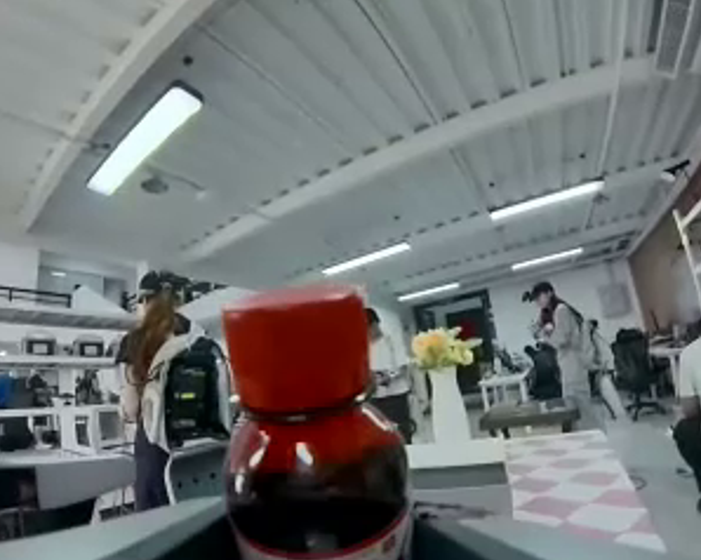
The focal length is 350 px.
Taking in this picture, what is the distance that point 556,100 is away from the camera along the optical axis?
8.012 ft

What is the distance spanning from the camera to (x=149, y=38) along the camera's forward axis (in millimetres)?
1511

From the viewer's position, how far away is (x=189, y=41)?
1.77m

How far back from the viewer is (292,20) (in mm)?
1812

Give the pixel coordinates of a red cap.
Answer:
[299, 351]

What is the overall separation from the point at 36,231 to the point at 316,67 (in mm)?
3379

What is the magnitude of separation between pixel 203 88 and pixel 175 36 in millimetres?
621

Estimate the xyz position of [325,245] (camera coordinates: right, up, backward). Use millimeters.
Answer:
(-358, 504, -5165)

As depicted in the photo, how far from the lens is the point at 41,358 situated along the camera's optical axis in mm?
2370

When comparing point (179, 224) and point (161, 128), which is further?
point (179, 224)

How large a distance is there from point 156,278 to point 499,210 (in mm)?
3575

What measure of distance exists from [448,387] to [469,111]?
2.62 meters

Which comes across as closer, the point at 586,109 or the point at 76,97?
the point at 76,97

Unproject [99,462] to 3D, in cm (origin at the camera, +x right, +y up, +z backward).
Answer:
(-17.9, -12.8, -19.7)

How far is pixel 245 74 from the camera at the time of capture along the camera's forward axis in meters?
2.12

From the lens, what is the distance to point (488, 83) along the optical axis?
2.51 metres

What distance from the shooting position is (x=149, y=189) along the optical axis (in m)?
2.46

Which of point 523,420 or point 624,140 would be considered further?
point 624,140
